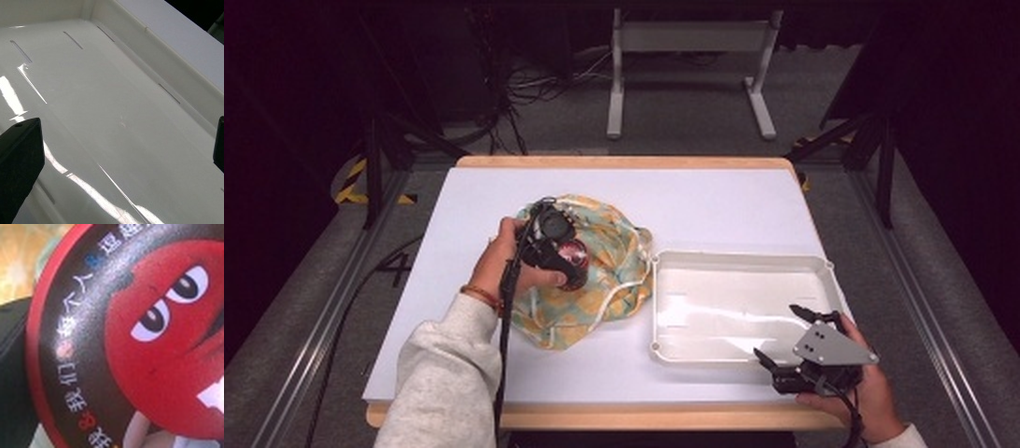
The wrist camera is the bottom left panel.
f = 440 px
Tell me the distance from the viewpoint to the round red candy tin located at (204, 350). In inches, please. About 3.3 in from the camera.
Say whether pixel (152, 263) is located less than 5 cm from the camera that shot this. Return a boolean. false
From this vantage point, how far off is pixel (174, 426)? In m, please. I'd estimate 0.086 m.
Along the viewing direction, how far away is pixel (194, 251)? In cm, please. Looks like 8.4 cm.
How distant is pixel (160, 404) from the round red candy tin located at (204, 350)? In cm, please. Roughly 1.4 cm in a straight line.
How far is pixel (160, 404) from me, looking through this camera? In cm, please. Looks like 8.6 cm.
